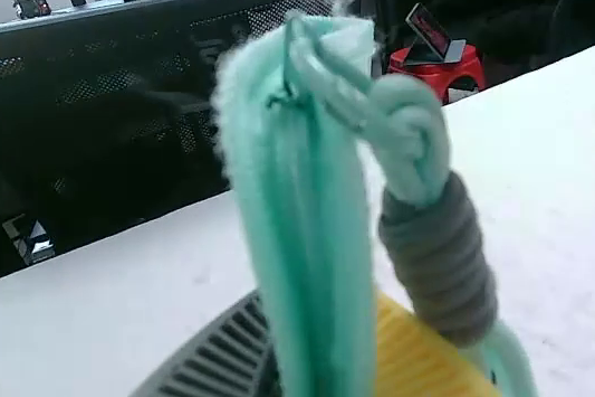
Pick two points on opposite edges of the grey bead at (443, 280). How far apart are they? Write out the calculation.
Actual span ~ 3.2 cm
Edges: (423, 209), (462, 345)
Apparent span = sqrt((462 - 423)**2 + (345 - 209)**2) = 141 px
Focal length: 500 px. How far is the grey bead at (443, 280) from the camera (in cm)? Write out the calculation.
Depth = focal length * actual span / apparent span = 500 * 3.2 / 141 = 11.3 cm
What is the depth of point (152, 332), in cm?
35.2
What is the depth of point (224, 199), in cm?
49.7
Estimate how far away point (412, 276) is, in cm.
10.8
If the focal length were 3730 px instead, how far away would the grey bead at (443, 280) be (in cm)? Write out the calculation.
Depth = focal length * actual span / apparent span = 3730 * 3.2 / 141 = 84.7 cm
